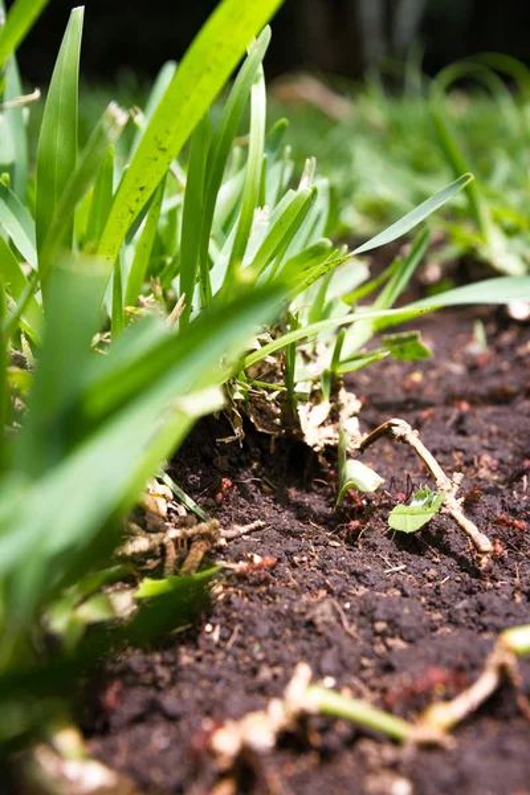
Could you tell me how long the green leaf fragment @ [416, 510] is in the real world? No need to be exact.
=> Approximately 12 millimeters
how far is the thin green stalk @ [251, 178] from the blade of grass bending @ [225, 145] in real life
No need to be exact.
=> Approximately 10 millimeters
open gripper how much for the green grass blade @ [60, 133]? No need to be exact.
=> Approximately 7 millimeters
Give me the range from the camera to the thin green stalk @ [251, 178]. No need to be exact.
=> Approximately 238 millimeters
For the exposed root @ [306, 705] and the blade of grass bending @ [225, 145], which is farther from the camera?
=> The blade of grass bending
